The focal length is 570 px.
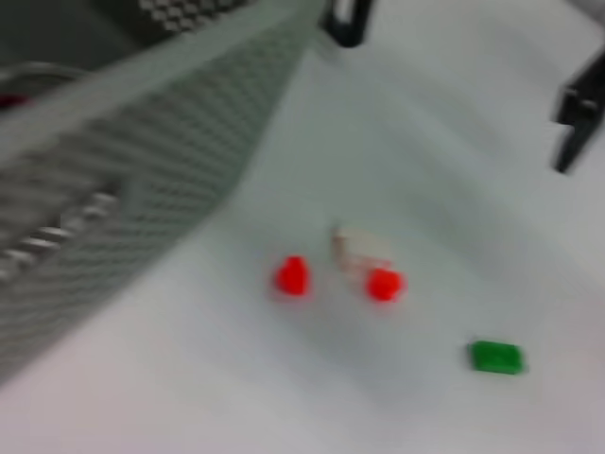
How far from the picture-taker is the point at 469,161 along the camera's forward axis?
44.1 centimetres

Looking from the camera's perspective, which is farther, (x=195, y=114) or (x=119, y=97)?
(x=195, y=114)

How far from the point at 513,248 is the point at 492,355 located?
0.10 meters

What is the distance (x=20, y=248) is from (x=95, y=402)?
0.11 metres

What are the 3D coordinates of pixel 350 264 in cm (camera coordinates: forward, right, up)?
(33.6, 3.1, -2.0)

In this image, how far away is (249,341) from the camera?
0.29 metres

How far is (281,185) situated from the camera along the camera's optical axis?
0.35 metres

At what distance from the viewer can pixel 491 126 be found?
0.48 metres

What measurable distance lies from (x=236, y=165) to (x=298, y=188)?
0.258 feet

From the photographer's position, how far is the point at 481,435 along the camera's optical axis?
311 mm

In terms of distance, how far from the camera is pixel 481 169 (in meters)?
0.44

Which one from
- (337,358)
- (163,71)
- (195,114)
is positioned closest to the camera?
(163,71)

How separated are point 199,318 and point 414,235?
6.21 inches

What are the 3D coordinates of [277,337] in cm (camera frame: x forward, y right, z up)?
(29.7, -1.0, -5.5)

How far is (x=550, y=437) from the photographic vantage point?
32.7cm

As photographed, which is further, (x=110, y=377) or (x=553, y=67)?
(x=553, y=67)

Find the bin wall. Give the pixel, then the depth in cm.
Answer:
(123, 189), 18.8 cm

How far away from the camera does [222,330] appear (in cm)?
28.8
